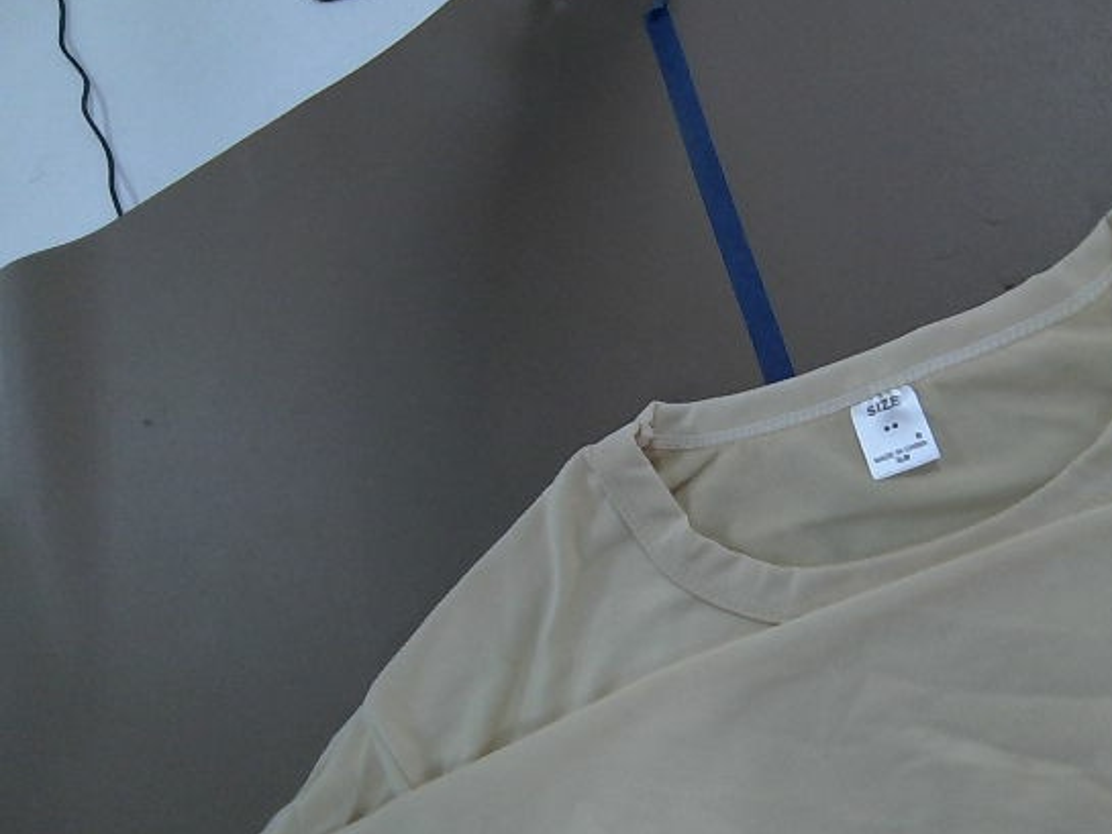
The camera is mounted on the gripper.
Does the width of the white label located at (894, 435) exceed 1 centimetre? Yes
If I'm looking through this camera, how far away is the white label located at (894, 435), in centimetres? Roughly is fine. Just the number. 29
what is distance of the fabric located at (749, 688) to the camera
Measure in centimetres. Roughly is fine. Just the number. 29
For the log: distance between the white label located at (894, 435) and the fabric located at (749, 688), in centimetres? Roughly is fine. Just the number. 9
